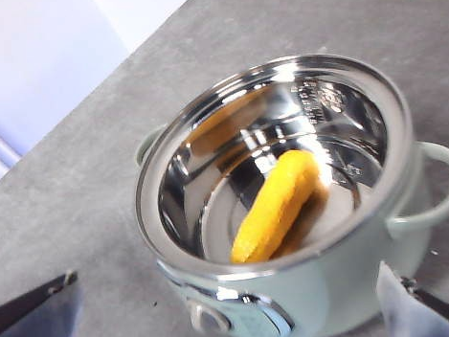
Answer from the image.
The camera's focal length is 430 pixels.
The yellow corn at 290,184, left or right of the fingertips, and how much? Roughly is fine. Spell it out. fifty-two millimetres to the right
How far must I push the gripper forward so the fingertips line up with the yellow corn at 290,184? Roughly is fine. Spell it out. two hundred fifty-five millimetres
